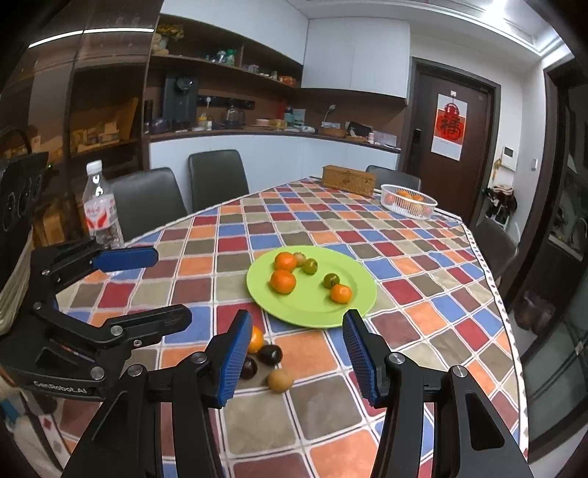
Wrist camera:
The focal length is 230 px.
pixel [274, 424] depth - 18.2 centimeters
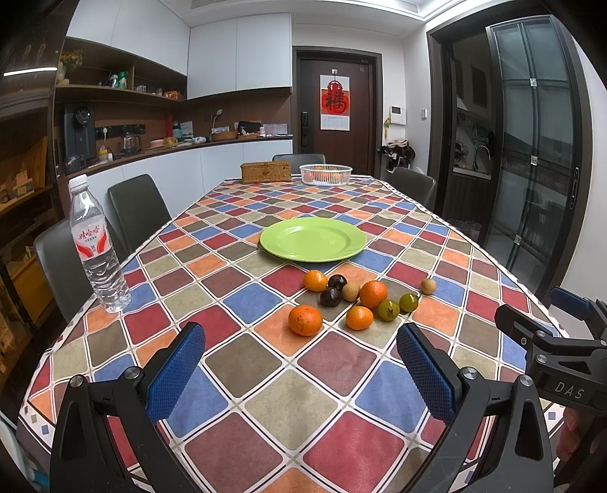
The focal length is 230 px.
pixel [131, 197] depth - 92.2 centimeters
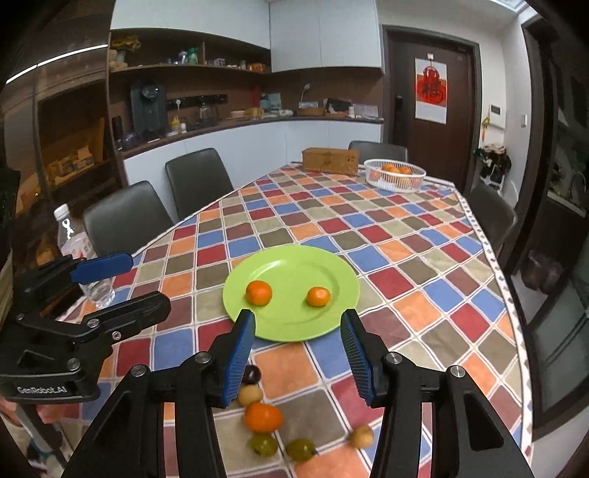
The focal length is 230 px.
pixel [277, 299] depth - 35.7 centimeters
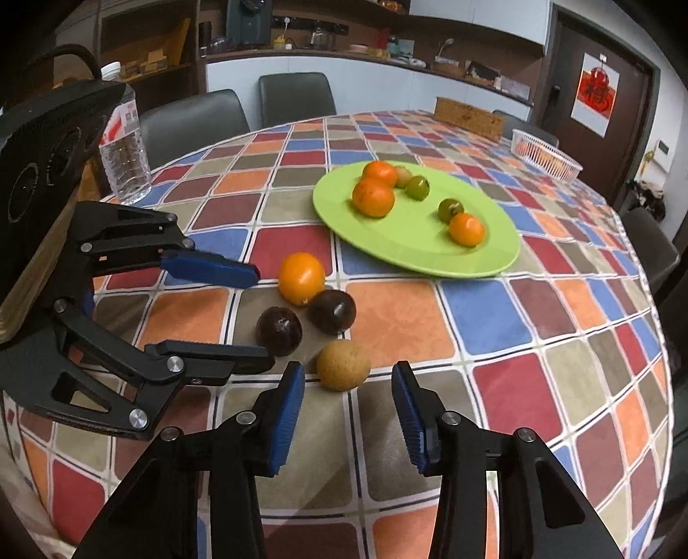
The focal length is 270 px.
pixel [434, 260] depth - 19.8 centimeters
